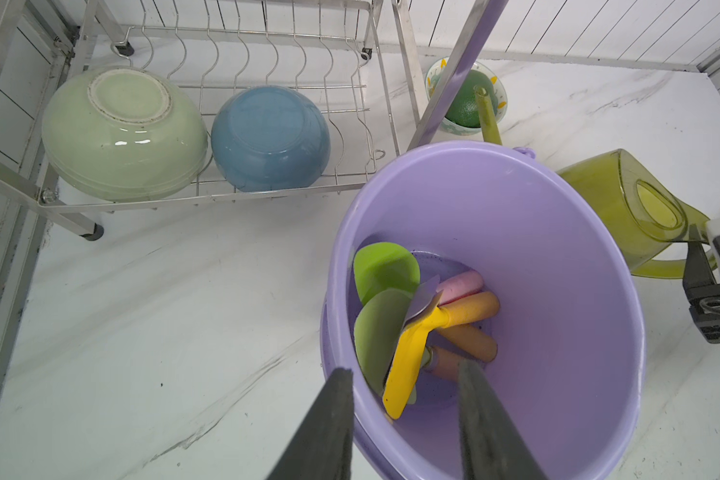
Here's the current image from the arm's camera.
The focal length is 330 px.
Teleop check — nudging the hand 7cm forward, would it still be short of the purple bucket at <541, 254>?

Yes.

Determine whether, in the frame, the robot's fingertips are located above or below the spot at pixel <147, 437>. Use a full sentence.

The robot's fingertips appear above the spot at pixel <147, 437> in the frame.

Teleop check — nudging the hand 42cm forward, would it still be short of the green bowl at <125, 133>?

No.

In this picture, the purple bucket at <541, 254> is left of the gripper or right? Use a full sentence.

To line up with the purple bucket at <541, 254>, the gripper must shift right.

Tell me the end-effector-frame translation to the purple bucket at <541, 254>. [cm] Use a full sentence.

Measured from the fingertips in the gripper frame, the purple bucket at <541, 254> lies 9.7cm to the right, 4.4cm down and 11.4cm forward.

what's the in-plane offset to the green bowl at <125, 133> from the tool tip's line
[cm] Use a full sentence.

For the TCP to aim directly at the green bowl at <125, 133>, the required in-plane correction is 20.1cm to the left and 1.6cm up.

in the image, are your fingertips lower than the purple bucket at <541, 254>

Yes.

